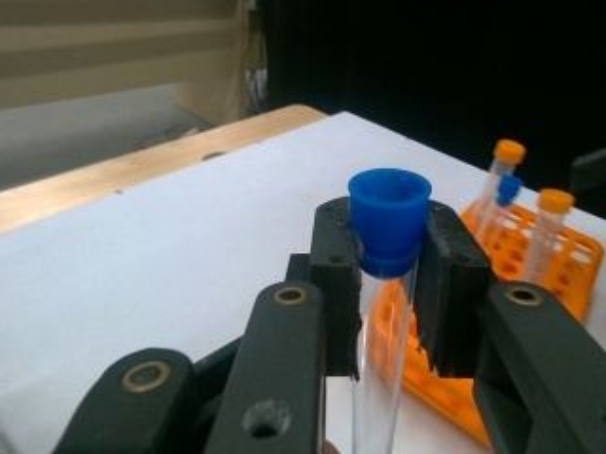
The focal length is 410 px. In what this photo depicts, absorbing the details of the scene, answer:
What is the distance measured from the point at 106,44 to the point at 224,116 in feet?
2.164

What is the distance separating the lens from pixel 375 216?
0.283 feet

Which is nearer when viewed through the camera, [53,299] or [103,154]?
[53,299]

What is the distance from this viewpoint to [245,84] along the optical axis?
191.3 cm

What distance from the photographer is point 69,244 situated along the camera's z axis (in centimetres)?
37.5

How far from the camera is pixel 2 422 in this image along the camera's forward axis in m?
0.250

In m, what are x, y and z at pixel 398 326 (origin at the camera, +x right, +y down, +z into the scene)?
(0.022, 0.023, 0.094)

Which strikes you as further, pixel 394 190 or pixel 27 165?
pixel 27 165

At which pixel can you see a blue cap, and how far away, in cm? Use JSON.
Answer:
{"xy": [389, 220], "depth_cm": 8.6}

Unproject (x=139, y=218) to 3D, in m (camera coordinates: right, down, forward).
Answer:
(-0.159, -0.008, 0.415)

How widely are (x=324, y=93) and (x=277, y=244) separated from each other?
126.8cm

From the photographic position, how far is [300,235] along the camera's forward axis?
0.414 m

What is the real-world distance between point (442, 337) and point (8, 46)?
1.610 m

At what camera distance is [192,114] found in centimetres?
225.1

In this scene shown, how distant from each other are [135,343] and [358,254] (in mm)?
261

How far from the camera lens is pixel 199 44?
169.4 cm

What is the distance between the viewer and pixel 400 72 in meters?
1.272

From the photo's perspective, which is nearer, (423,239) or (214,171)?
(423,239)
